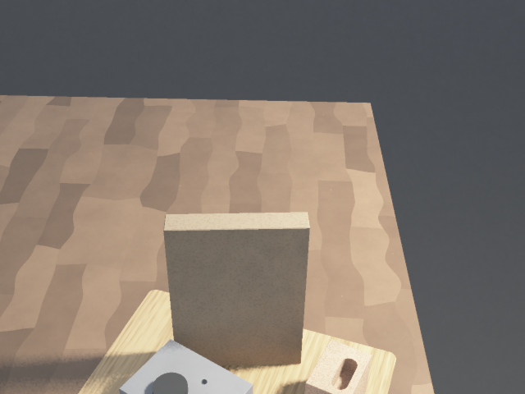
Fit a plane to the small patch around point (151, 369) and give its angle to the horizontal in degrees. Roughly 0 deg.
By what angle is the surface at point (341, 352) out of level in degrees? Roughly 0 deg.
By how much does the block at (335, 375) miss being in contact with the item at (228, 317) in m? Roughly 0.036 meters.
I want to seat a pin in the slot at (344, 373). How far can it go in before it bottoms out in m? Roughly 0.022 meters.
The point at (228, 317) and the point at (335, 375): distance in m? Roughly 0.140 meters.
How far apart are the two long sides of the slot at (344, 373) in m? Roughly 0.019 meters.
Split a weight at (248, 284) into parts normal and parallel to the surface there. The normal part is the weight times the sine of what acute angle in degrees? Roughly 0 deg.
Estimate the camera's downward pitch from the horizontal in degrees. Roughly 36 deg.
